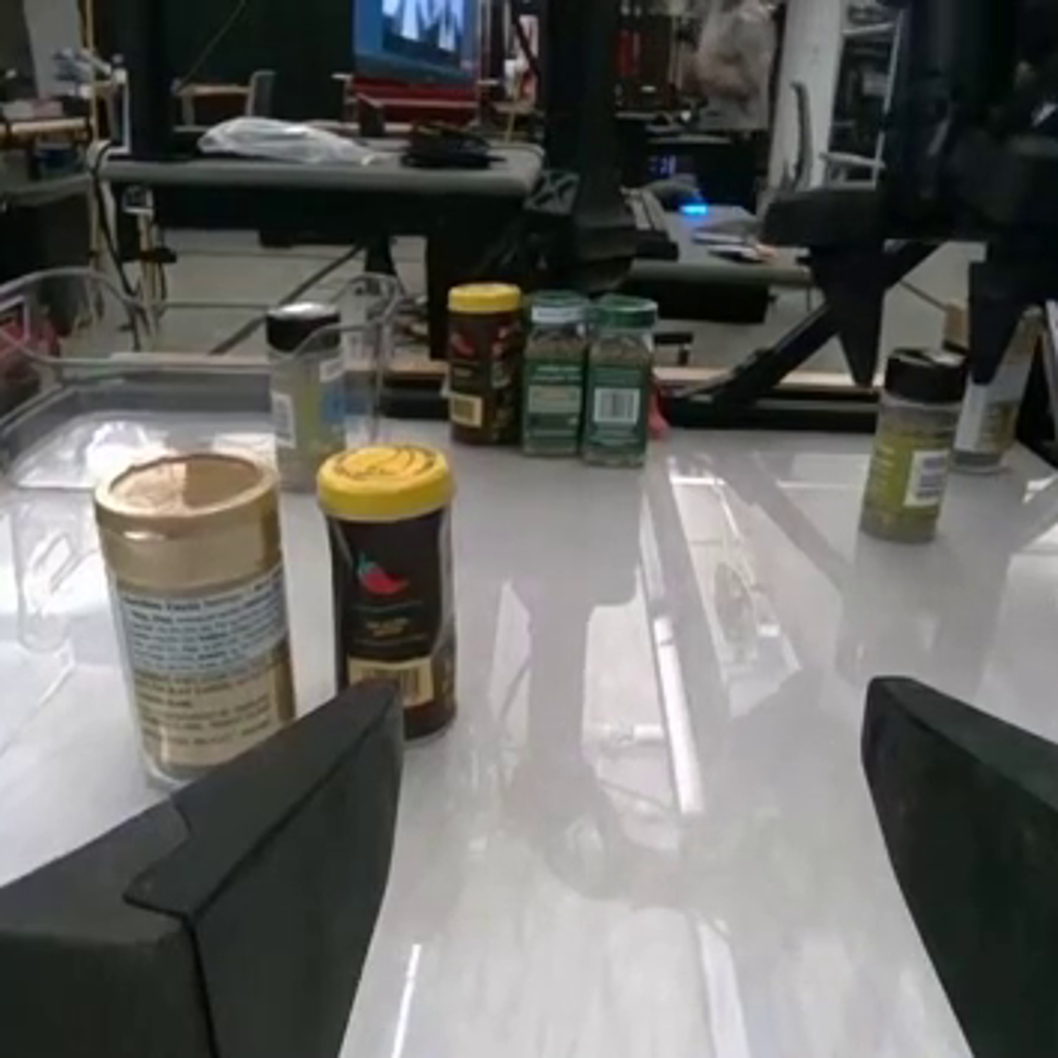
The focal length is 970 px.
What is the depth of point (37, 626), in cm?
45.4
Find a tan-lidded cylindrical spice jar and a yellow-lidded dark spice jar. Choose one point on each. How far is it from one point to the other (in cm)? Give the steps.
Tan-lidded cylindrical spice jar: at (195, 611), depth ≈ 31.3 cm
Yellow-lidded dark spice jar: at (384, 590), depth ≈ 34.9 cm
Offset across the image ≈ 5.6 cm
Depth offset = 34.9 − 31.3 = 3.6 cm
Total distance = √(offset across the image² + depth offset²) = √(5.6² + 3.6²) = 6.7 cm
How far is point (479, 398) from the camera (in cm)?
66.9
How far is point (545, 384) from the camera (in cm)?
65.3
